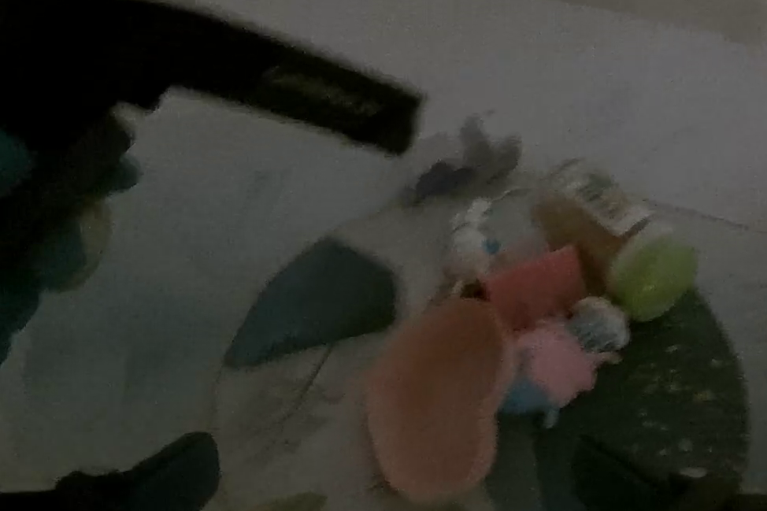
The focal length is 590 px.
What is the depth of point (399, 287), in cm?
29.8
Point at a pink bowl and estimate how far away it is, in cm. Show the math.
Location: (438, 385)
Edge pixels: (410, 500), (459, 299)
Apparent span = √((459 − 410)² + (500 − 299)²) = 207 px
Physical span ≈ 7.9 cm
Distance from the camera = focal length × physical span / apparent span = 590 × 7.9 / 207 = 22.5 cm
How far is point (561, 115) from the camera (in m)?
0.394
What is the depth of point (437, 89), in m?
0.422
